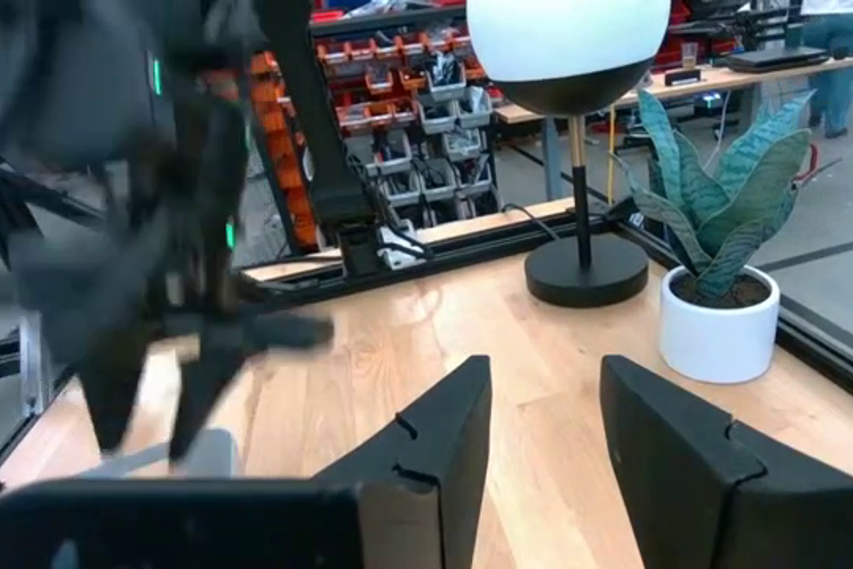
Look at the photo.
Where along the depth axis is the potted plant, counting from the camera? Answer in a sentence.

Its depth is about 37.4 cm.

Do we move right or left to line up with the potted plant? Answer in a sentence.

I'd say right.

